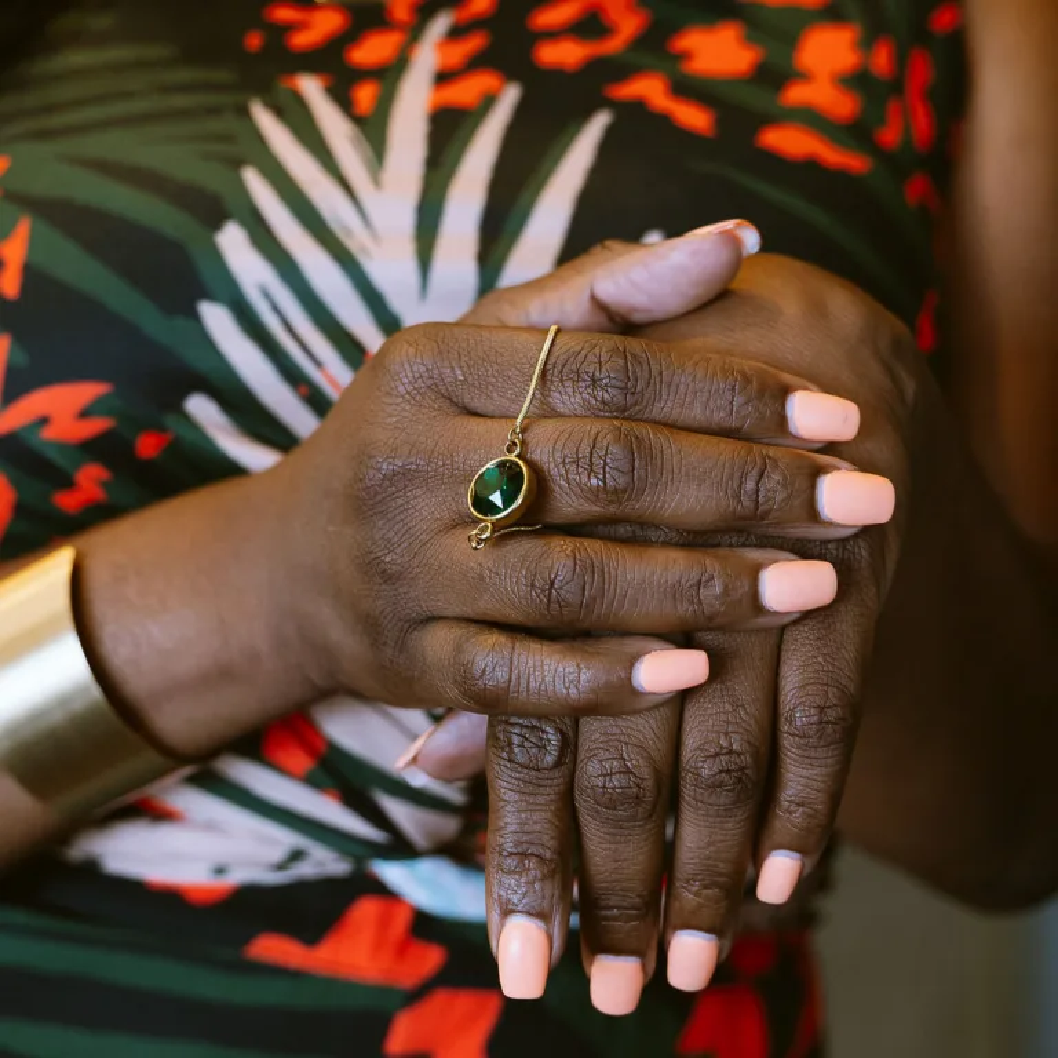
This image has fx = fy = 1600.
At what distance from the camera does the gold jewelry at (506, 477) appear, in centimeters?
about 31.0cm

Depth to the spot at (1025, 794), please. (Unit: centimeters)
about 42.0cm

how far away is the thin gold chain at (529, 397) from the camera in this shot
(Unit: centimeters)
about 32.0cm

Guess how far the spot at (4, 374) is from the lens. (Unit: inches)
about 15.2in

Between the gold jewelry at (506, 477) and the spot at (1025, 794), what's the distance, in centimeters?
about 19.2cm

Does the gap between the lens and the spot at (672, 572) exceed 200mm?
yes

